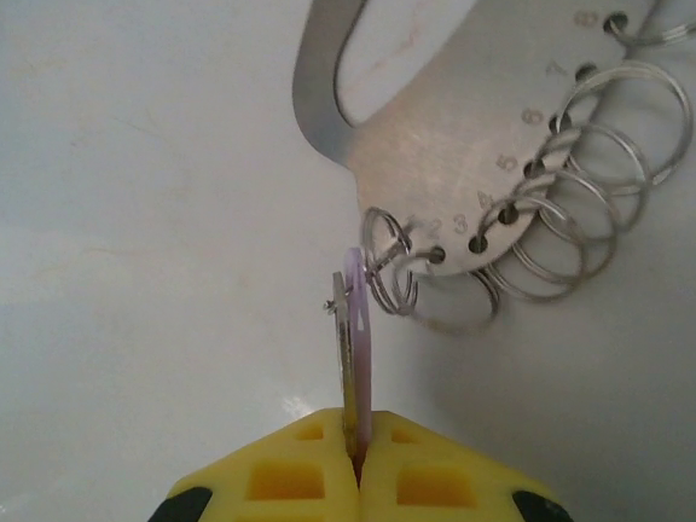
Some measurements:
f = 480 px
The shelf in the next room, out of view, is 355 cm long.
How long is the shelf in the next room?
The shelf in the next room is 355 cm long.
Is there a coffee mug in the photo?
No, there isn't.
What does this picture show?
A yellow gripper holds thin items next to a numbered metal plate with metal rings through its holes, on a pale surface.
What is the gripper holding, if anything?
Thin metal and light purple pieces
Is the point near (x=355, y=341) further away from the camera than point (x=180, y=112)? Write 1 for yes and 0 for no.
0
